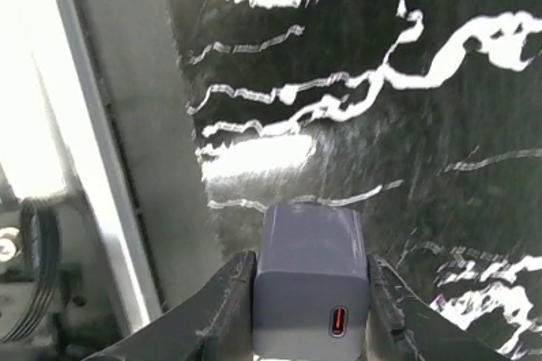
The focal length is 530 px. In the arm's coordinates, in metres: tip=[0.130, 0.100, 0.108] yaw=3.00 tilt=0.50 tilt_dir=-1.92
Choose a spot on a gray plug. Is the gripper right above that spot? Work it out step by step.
Gray plug: at (312, 266)
Where the gripper would land: (312, 272)
Offset right in the image: about -0.002 m
Offset up in the image: about 0.013 m
Image right, in the arm's axes = (cos(yaw), sin(yaw)) = (cos(3.00), sin(3.00)) = (-0.990, 0.141)
Image up, in the arm's axes = (-sin(yaw), cos(yaw)) = (-0.141, -0.990)
Move = offset right * image right + offset up * image up = -0.002 * (-0.990, 0.141) + 0.013 * (-0.141, -0.990) = (0.000, -0.013) m
Goal = tip + move = (0.130, 0.100) + (0.000, -0.013) = (0.130, 0.087) m
Length of the move = sqrt(0.000^2 + (-0.013)^2) = 0.013 m
Lined up (within 0.02 m)? 0.013 < 0.02, so yes
